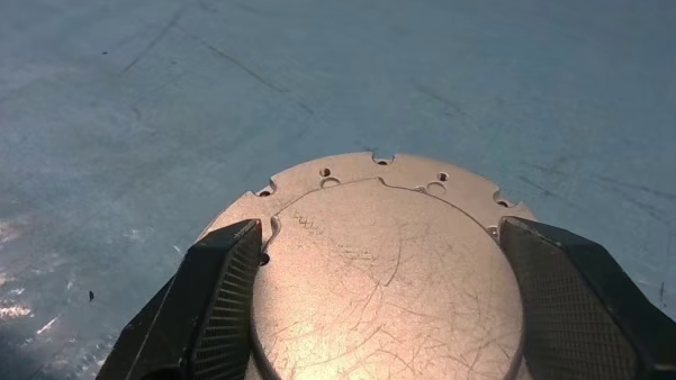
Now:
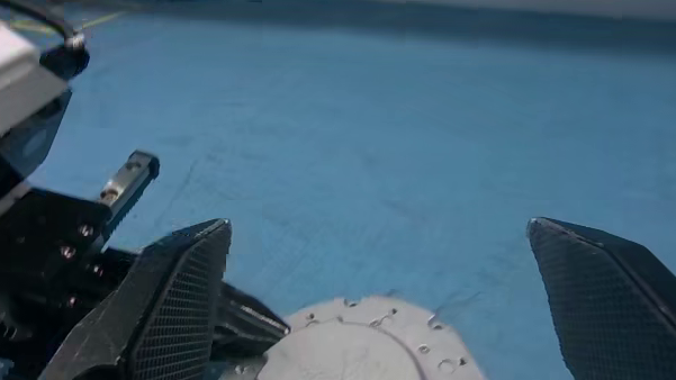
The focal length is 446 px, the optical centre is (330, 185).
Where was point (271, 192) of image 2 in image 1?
[272, 54]
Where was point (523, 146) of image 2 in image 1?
[585, 44]
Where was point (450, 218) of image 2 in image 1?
[489, 111]
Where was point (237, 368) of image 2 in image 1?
moved
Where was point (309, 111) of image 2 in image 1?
out of view
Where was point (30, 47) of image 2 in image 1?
out of view
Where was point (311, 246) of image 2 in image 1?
[314, 120]
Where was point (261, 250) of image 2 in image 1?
[252, 116]
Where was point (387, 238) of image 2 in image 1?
[409, 124]
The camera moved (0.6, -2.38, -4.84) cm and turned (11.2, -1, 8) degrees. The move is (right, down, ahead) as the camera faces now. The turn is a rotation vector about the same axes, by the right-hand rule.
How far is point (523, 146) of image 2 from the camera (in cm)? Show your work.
In image 1: (585, 44)
Lens distortion: small
With the camera's turn undone = (585, 44) rotated by (-11.2, 1, -8) degrees = (567, 102)
Parallax in x = 567 − 523 = 44 px
Pixels from centre = 567 − 330 = 237 px
Depth = (focal length × move right − pixels from centre × move ahead) ÷ parallax = (446 × 0.6 − 237 × (-4.84)) ÷ 44 = (267.6 − (-1147.08)) ÷ 44 = 1414.68 ÷ 44 = 32.2 cm
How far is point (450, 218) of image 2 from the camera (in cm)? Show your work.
In image 1: (489, 111)
Lens distortion: small
With the camera's turn undone = (489, 111) rotated by (-11.2, 1, -8) degrees = (489, 177)
Parallax in y = 177 − 218 = -41 px
Pixels from centre = 177 − 185 = -8 px
Depth = (focal length × move down − pixels from centre × move ahead) ÷ parallax = (446 × (-2.38) − (-8) × (-4.84)) ÷ (-41) = (-1061.48 − 38.72) ÷ (-41) = -1100.2 ÷ (-41) = 26.8 cm
